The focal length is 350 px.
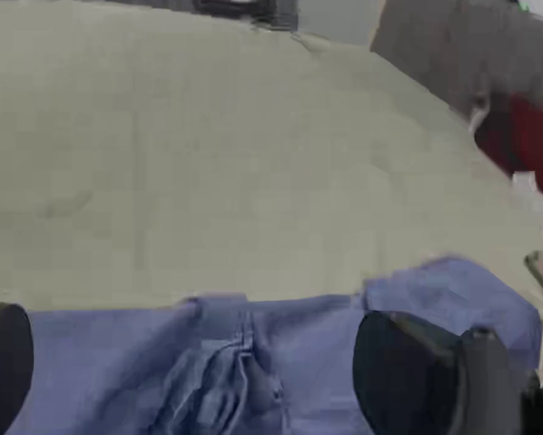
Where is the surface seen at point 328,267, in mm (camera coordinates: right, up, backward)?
(54, -47, -330)

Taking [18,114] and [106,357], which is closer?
[106,357]

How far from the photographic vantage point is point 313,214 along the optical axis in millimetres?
381

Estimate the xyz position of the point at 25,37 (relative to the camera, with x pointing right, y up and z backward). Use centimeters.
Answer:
(-41.3, 30.0, -44.1)

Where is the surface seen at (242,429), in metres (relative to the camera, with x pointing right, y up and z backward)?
(-0.010, -0.115, -0.172)

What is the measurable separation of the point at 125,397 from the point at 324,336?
0.463ft

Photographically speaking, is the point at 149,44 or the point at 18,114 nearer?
the point at 18,114

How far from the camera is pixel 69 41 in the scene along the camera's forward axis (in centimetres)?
48.3

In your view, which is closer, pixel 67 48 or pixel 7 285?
pixel 7 285

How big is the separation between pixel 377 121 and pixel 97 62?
0.549 meters

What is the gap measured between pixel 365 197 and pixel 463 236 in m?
0.180

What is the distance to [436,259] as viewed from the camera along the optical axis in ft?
1.351

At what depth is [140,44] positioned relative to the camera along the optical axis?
1.885ft

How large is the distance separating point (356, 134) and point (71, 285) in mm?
519

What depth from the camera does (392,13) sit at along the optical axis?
106.6 centimetres

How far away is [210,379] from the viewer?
198mm

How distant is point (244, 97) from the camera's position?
547mm

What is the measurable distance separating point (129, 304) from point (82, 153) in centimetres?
16.9

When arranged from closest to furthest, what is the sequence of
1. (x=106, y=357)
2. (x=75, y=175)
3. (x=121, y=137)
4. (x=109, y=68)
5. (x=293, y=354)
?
(x=106, y=357), (x=293, y=354), (x=75, y=175), (x=121, y=137), (x=109, y=68)

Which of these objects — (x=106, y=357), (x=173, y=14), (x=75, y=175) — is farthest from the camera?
(x=173, y=14)

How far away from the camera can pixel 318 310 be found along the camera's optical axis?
26.8 centimetres

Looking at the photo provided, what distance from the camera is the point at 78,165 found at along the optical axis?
28.9 centimetres

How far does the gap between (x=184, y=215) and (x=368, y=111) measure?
560mm
